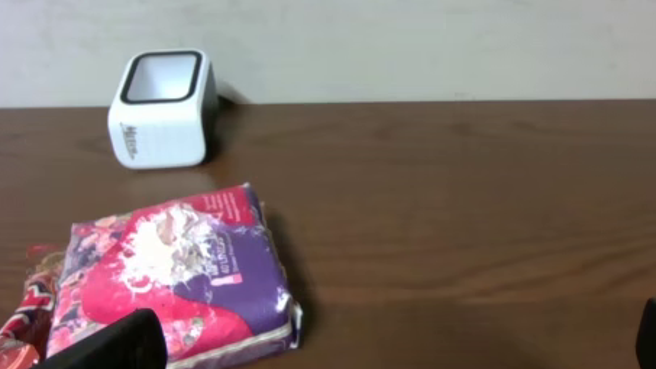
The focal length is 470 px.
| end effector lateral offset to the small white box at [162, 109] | 8.7 inches left. |
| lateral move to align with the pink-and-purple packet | 4.9 inches left. |
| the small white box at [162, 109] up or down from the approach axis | Down. |
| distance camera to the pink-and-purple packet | 10.5 inches. |
